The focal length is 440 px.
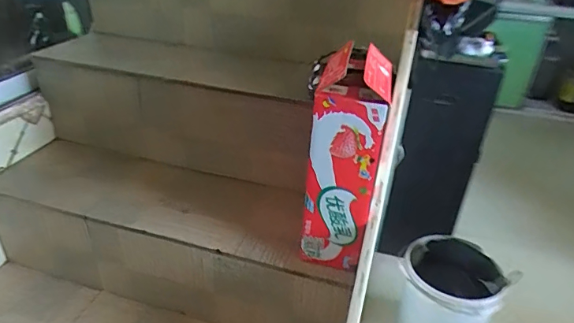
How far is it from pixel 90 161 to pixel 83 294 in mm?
343

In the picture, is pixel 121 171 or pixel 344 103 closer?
pixel 344 103

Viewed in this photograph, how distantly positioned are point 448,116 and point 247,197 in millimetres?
839

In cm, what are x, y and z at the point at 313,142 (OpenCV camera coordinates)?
(4.4, -3.1, 73.5)

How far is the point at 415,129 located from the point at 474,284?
562 mm

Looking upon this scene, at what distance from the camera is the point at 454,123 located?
1.564 meters

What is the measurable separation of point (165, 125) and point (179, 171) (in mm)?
139

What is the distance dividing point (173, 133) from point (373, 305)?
1.055 metres

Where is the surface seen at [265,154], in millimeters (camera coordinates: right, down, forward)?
(-58, -18, 1170)

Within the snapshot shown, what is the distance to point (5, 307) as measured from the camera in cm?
102.8

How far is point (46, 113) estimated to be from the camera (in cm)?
119.5

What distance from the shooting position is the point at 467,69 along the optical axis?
1.437 meters

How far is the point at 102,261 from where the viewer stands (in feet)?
3.435

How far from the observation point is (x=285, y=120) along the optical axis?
1.067 m

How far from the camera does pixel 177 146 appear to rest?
1.230 meters

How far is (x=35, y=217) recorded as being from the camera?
1.055 metres

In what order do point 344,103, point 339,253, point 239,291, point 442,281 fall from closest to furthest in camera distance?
1. point 344,103
2. point 339,253
3. point 239,291
4. point 442,281

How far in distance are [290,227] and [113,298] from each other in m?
0.475

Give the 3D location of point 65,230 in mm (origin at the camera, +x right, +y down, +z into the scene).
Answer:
(-520, 162, 1035)

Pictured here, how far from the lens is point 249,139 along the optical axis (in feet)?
3.783

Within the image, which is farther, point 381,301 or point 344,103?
point 381,301

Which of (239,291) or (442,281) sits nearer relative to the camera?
(239,291)

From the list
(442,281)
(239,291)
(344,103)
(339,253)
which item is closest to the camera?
(344,103)
